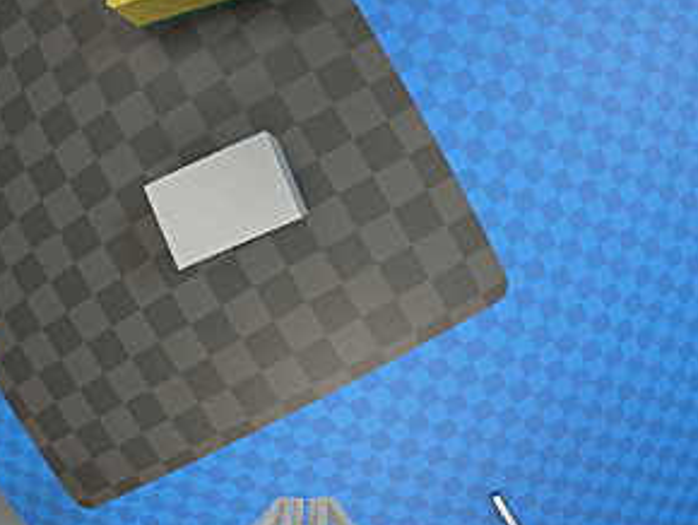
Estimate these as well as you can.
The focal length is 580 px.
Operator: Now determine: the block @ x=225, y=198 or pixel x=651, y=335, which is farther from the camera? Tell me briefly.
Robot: That would be pixel x=651, y=335.
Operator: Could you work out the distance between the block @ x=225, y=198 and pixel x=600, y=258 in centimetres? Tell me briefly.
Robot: About 16.9 cm, straight-line.
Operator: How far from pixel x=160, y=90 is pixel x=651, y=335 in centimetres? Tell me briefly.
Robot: About 25.8 cm, straight-line.
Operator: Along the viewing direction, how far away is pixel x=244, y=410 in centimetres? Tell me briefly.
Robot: Around 25.8 cm.
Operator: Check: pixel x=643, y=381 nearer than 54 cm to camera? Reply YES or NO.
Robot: YES
